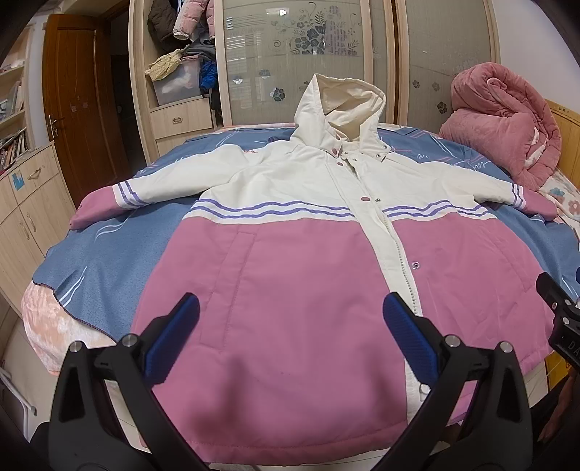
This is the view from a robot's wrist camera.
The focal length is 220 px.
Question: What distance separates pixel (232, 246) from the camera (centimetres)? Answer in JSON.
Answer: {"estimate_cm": 23.5}

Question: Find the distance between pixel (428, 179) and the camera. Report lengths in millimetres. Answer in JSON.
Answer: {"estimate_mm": 411}

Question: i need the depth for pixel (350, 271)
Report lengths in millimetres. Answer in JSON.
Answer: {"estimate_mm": 210}

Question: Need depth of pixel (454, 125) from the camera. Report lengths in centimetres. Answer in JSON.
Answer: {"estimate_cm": 78.8}

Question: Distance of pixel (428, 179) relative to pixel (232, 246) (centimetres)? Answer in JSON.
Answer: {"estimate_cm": 42.3}

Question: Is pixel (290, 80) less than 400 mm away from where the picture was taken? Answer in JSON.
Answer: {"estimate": false}

